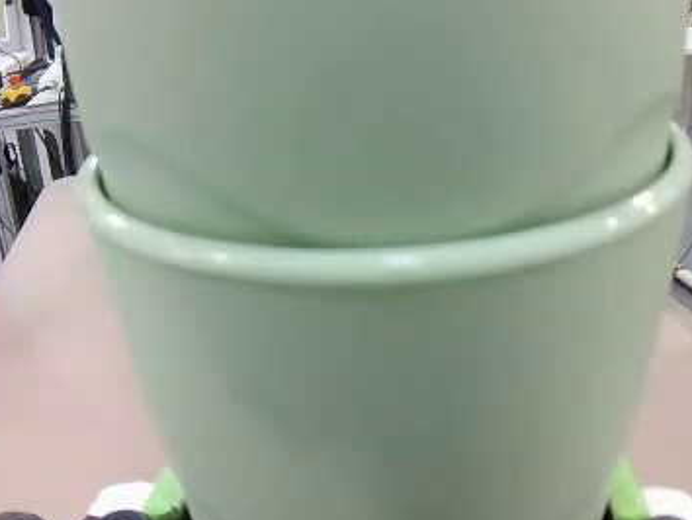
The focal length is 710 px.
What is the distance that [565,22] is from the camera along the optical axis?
5.0cm

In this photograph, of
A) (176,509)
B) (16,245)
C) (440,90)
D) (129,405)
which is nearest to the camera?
(440,90)

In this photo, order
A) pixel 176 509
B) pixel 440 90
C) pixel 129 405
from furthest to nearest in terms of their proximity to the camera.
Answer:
1. pixel 129 405
2. pixel 176 509
3. pixel 440 90

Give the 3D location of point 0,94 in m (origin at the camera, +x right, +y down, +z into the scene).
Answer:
(-1.129, -0.525, 2.100)

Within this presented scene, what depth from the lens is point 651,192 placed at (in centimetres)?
6.2

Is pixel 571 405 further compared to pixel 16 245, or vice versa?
pixel 16 245

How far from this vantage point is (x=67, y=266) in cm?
72.4

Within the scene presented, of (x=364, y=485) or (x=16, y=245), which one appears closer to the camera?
(x=364, y=485)

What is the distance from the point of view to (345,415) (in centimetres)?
6.4

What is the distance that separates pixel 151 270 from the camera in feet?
0.208

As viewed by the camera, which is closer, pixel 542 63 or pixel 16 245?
pixel 542 63

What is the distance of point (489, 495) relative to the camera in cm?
7.1

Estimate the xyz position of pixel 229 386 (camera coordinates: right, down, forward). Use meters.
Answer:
(-0.011, 0.012, 0.067)

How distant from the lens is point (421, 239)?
0.186ft

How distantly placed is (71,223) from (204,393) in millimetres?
844

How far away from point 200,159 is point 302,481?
3.5 cm

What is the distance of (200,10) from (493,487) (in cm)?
5.4

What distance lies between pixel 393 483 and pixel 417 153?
0.034 meters

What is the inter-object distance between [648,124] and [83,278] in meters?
0.700

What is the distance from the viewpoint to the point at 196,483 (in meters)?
0.083

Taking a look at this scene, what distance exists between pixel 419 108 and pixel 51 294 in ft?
2.256

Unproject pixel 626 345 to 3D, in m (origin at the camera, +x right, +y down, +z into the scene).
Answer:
(0.028, 0.009, 0.069)

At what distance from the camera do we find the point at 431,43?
0.162 ft
